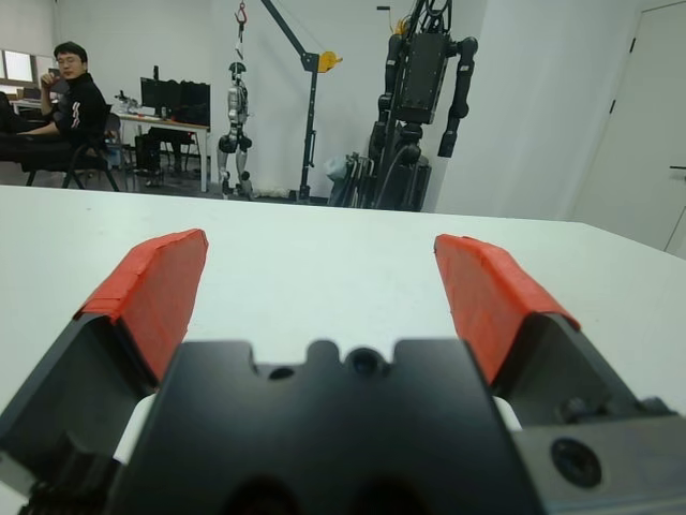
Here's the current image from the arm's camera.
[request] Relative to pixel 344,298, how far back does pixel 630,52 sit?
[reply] With pixel 344,298 set to zero depth, pixel 630,52 sits at 6.8 feet.
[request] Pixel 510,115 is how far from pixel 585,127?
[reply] The 3D distance between pixel 585,127 and pixel 510,115 comes to 2.1 feet.
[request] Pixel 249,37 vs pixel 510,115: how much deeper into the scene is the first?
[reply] The depth offset of pixel 249,37 relative to pixel 510,115 is 1.7 feet.
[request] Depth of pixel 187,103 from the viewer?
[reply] The distance between the camera and pixel 187,103 comes out to 11.7 feet.
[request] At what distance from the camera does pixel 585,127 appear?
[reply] Seen from the camera, pixel 585,127 lies at a depth of 8.6 feet.
